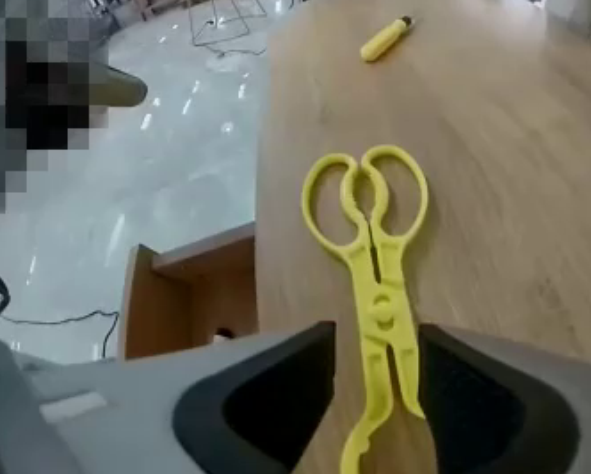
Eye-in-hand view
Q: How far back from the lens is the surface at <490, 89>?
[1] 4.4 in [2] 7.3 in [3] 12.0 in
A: 2
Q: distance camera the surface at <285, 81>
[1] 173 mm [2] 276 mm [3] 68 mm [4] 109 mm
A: 2
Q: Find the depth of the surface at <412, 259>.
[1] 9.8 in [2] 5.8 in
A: 2
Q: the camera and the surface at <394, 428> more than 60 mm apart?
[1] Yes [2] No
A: 1
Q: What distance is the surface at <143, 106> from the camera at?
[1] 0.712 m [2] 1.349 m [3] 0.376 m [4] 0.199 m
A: 2
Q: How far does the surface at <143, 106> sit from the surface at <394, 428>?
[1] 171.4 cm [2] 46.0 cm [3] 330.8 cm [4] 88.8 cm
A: 1
